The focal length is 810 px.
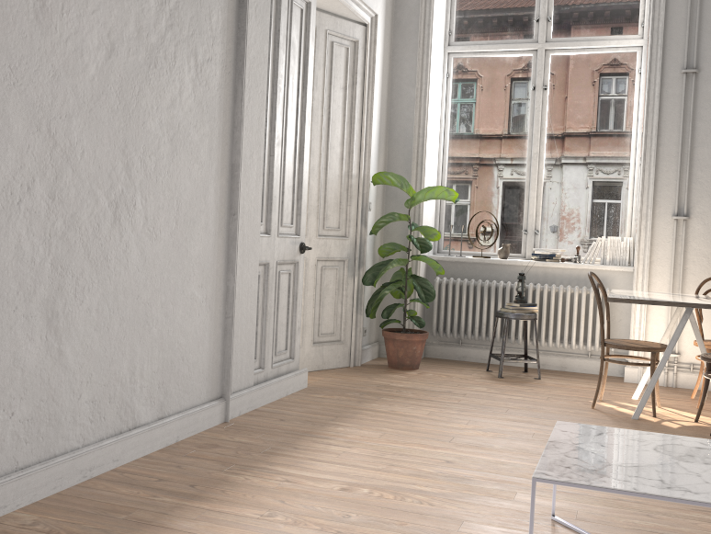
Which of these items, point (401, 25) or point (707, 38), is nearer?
point (707, 38)

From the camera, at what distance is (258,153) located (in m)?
4.87

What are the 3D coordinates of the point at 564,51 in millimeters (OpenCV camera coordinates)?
(1862, -1919, 7337)

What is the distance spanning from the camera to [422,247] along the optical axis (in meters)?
6.62

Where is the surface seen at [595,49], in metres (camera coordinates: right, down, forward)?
(2.11, -1.92, 7.25)

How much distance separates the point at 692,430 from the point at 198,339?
304 centimetres

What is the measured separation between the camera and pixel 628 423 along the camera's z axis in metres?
5.17

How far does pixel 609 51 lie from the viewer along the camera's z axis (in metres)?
7.22

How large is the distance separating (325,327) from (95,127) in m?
3.46

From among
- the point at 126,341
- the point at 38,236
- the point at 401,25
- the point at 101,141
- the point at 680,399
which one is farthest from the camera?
the point at 401,25

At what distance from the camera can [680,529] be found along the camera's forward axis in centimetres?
325

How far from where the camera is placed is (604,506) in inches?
137

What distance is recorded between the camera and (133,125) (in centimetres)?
364

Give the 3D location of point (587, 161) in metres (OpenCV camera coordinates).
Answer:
(2.06, -0.94, 7.31)

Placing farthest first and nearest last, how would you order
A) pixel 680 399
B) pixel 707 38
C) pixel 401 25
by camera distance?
pixel 401 25, pixel 707 38, pixel 680 399

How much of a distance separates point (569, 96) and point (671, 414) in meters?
3.10

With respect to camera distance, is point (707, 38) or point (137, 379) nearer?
point (137, 379)

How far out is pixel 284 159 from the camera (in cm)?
533

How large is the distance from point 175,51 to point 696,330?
3820 millimetres

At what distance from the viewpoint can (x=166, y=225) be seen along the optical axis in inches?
155

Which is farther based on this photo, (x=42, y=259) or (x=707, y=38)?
(x=707, y=38)

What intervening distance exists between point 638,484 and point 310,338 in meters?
4.13

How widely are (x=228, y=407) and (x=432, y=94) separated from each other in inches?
152
